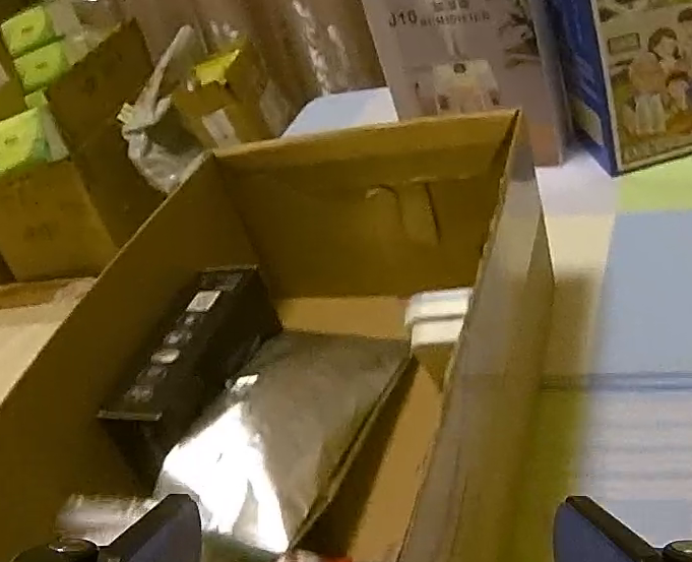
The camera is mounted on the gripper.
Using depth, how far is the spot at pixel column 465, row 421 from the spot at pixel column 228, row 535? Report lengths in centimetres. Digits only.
13.9
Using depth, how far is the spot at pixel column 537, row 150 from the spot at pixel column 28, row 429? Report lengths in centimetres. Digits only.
44.0
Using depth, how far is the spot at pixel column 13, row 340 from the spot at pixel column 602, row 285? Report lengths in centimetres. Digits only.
106.7
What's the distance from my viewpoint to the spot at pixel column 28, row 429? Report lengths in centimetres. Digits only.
34.0
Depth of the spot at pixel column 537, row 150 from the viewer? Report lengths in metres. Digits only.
0.600
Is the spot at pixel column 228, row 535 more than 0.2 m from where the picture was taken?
Yes
